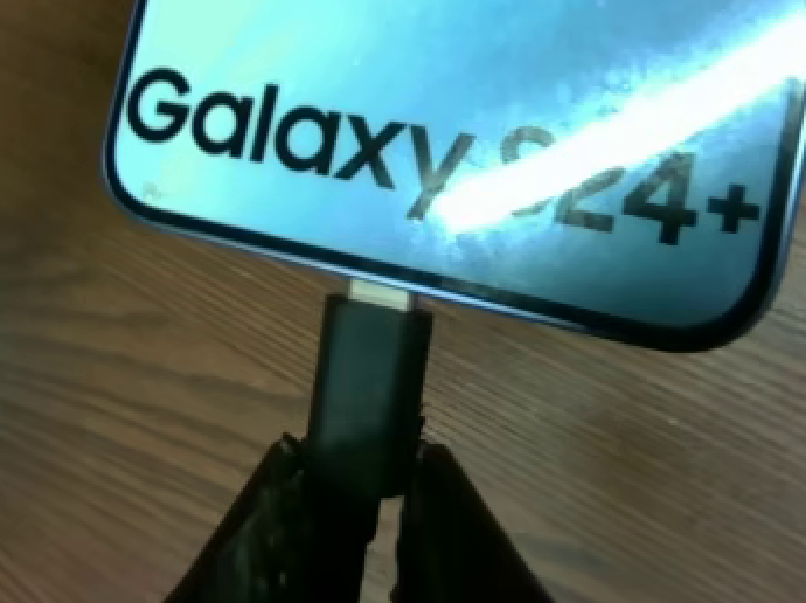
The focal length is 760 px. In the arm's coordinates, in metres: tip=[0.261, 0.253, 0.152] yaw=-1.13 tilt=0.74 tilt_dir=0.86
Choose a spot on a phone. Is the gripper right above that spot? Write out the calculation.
Phone: pixel (482, 22)
Where the gripper would land: (555, 425)
Gap right in the picture: about 0.019 m (measured parallel to the ground, though from here the point appears left of the landing spot)
Gap up in the picture: about 0.048 m
Picture right, in the arm's axes = (cos(yaw), sin(yaw)) = (cos(-1.13), sin(-1.13)) = (0.427, -0.904)
Picture up, in the arm's axes = (-sin(yaw), cos(yaw)) = (0.904, 0.427)
Move = gap right * picture right + gap up * picture up = 0.019 * (0.427, -0.904) + 0.048 * (0.904, 0.427) = (0.052, 0.003) m
Target = tip + move = (0.261, 0.253) + (0.052, 0.003) = (0.313, 0.256) m
Length of the move = sqrt(0.052^2 + 0.003^2) = 0.052 m
Lined up (within 0.02 m)? 0.052 >= 0.02, so no
